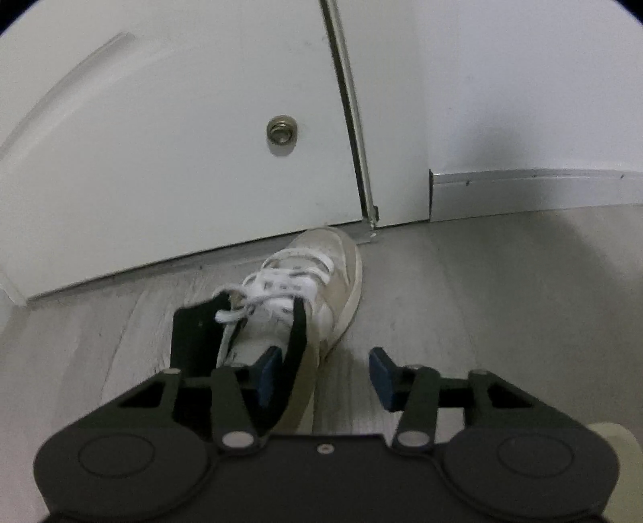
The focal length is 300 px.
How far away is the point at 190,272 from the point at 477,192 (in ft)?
1.263

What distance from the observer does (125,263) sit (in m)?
0.409

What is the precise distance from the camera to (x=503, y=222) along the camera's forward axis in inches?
12.50

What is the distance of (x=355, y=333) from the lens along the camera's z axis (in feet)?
0.856

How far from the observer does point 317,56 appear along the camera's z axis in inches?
9.17

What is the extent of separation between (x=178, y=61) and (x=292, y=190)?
202 mm

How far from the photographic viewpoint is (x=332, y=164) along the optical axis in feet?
1.037

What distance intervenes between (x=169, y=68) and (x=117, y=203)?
0.203 m

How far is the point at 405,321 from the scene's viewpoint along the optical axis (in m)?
0.259

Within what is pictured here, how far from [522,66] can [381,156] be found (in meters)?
0.207

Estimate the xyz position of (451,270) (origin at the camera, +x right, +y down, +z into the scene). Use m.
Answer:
(0.121, -0.006, 0.285)

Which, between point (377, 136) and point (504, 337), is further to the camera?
point (377, 136)

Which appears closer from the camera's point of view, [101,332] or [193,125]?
[193,125]

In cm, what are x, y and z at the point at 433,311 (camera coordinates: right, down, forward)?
(9.2, 3.1, 25.8)

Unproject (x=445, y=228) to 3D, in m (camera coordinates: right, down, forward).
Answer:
(0.133, -0.056, 0.330)

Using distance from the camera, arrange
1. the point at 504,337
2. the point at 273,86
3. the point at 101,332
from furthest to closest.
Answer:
the point at 101,332
the point at 273,86
the point at 504,337

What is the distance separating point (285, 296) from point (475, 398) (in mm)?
140

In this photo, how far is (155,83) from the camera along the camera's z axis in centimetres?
23.4

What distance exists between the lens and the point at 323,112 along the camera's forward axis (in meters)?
0.275

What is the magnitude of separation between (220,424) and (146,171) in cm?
35.9

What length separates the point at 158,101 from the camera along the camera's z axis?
250 mm

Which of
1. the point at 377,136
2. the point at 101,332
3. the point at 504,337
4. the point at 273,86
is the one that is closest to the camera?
the point at 504,337

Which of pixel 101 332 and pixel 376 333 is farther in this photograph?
pixel 101 332
